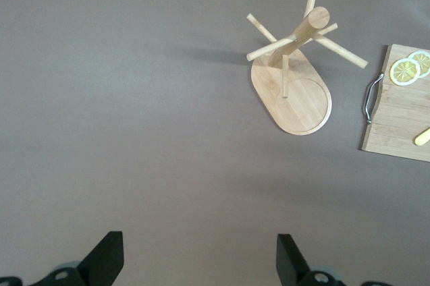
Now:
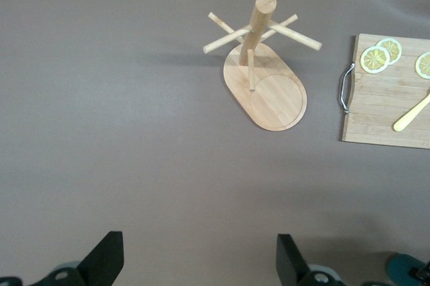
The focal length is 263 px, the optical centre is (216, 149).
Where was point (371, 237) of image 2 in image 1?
[379, 245]
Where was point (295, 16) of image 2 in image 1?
[335, 25]
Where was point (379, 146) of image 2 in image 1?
[398, 158]
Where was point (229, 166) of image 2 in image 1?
[247, 165]
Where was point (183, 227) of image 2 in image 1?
[197, 221]
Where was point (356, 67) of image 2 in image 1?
[384, 78]
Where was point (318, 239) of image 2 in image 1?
[327, 242]
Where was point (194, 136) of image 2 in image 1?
[215, 133]
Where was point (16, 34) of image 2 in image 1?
[44, 15]
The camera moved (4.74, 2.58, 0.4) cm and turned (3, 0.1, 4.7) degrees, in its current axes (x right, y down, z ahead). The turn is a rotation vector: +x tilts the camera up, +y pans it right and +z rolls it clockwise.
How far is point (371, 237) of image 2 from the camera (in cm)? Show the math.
Match in image 1: (379, 245)
Lens distortion: small
Without the rotation = (379, 245) rotated by (-3, -0.1, -4.7) degrees = (390, 247)
Parallax in x = 390 − 371 = 19 px
Pixels from centre = 390 − 216 = 174 px
Depth = (focal length × move right − pixels from centre × move ahead) / parallax = (263 × 4.74 − 174 × 0.4) / 19 = (1246.62 − 69.6) / 19 = 1177.02 / 19 = 61.9 cm
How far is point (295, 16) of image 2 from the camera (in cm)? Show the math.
Match in image 1: (335, 25)
Lens distortion: small
Without the rotation = (335, 25) rotated by (-3, -0.1, -4.7) degrees = (322, 33)
Parallax in x = 322 − 295 = 27 px
Pixels from centre = 322 − 216 = 106 px
Depth = (focal length × move right − pixels from centre × move ahead) / parallax = (263 × 4.74 − 106 × 0.4) / 27 = (1246.62 − 42.4) / 27 = 1204.22 / 27 = 44.6 cm
